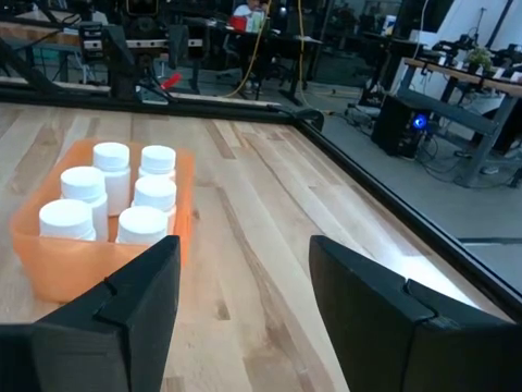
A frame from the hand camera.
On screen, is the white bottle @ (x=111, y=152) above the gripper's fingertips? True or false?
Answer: true
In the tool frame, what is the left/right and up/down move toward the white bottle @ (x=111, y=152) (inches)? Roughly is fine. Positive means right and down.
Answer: (-4, +1)
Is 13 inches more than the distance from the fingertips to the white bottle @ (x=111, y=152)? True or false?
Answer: true
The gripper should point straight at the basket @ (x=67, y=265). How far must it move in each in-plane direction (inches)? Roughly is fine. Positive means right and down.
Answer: (-4, +3)
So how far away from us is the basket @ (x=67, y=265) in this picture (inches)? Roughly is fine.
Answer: 9
